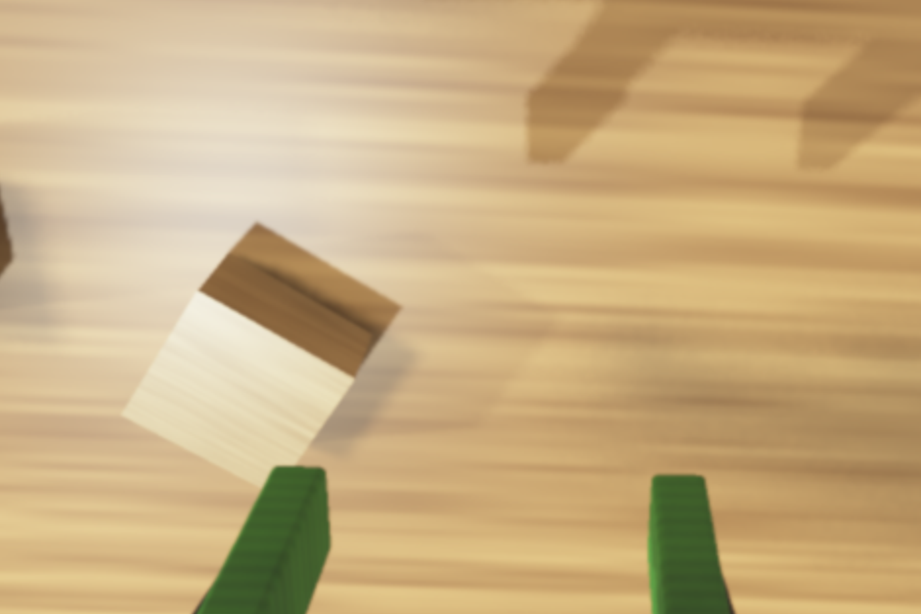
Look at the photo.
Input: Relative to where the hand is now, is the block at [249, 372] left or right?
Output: Left
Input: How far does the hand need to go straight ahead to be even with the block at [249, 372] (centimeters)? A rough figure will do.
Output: 5 centimeters
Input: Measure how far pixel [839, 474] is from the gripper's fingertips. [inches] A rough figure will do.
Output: 4 inches
